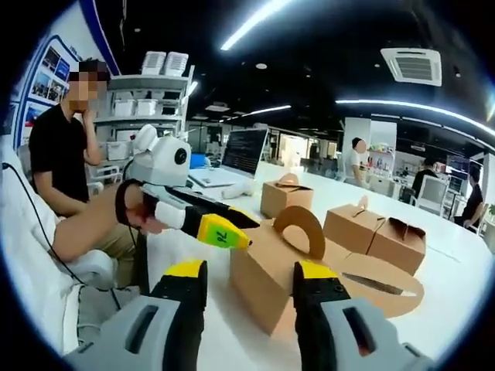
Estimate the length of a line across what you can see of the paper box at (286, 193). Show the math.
Actual size ≈ 12.8 cm
Edge pixels: (261, 200), (310, 188)
Apparent size = √((310 - 261)² + (200 - 188)²) = 50 px
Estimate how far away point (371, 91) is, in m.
2.323
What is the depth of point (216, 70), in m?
2.908
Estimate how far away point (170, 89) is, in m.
1.992
